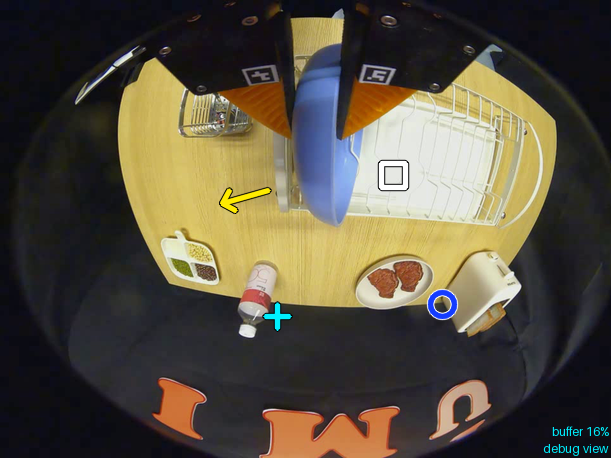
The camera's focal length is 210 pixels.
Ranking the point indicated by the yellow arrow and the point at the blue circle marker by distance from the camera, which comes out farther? The point at the blue circle marker
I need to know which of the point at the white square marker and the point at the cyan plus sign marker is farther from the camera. The point at the cyan plus sign marker
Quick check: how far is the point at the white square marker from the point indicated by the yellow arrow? About 30.3 cm
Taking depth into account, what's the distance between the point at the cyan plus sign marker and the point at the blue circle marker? About 57.5 cm
